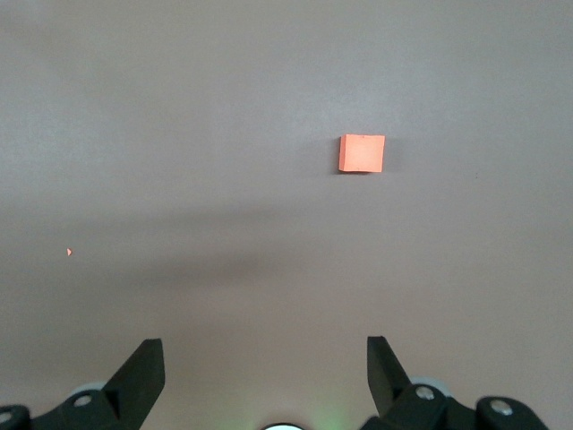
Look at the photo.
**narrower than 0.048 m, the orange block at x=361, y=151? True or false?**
false

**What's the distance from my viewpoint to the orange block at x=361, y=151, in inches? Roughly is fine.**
22

